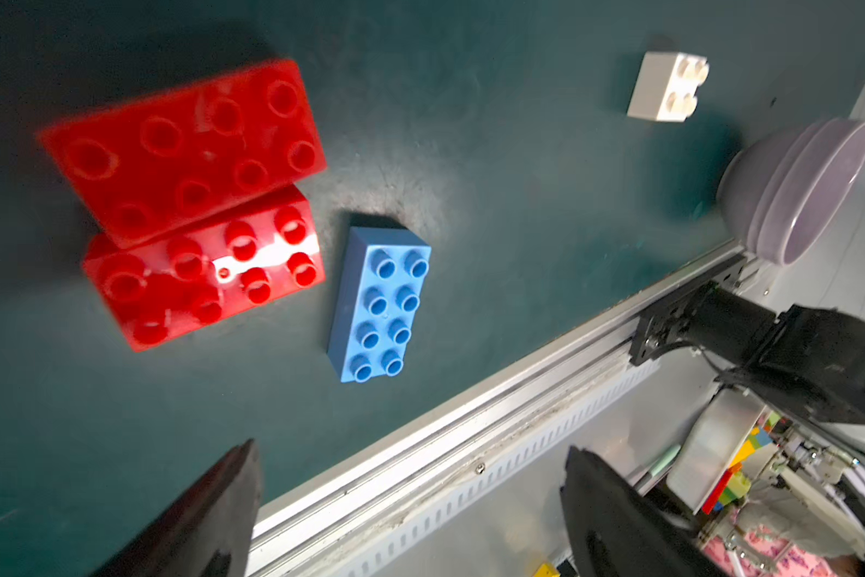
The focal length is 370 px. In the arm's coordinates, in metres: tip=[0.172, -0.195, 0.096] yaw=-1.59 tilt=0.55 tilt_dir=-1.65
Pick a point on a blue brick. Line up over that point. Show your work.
Blue brick: pixel (388, 255)
Where the gripper would land: (311, 303)
Offset right in the picture ≈ 0.028 m
Offset up in the picture ≈ 0.025 m
Picture right, in the arm's axes = (cos(yaw), sin(yaw)) = (cos(-1.59), sin(-1.59)) = (-0.019, -1.000)
Picture up, in the arm's axes = (-sin(yaw), cos(yaw)) = (1.000, -0.019)
Move = offset right × picture right + offset up × picture up = 0.028 × (-0.019, -1.000) + 0.025 × (1.000, -0.019) = (0.024, -0.028) m
Target = tip + move = (0.172, -0.195) + (0.024, -0.028) = (0.196, -0.223) m
Distance to move = √(0.024² + (-0.028)²) = 0.037 m
Lined up to begin with (within 0.02 m)? 0.037 ≥ 0.02, so no
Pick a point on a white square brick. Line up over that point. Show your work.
White square brick: pixel (664, 100)
Where the gripper would land: (311, 303)
Offset right in the picture ≈ 0.204 m
Offset up in the picture ≈ 0.068 m
Picture right, in the arm's axes = (cos(yaw), sin(yaw)) = (cos(-1.59), sin(-1.59)) = (-0.019, -1.000)
Picture up, in the arm's axes = (-sin(yaw), cos(yaw)) = (1.000, -0.019)
Move = offset right × picture right + offset up × picture up = 0.204 × (-0.019, -1.000) + 0.068 × (1.000, -0.019) = (0.064, -0.205) m
Target = tip + move = (0.172, -0.195) + (0.064, -0.205) = (0.236, -0.400) m
Distance to move = √(0.064² + (-0.205)²) = 0.215 m
Lined up to begin with (within 0.02 m)? 0.215 ≥ 0.02, so no
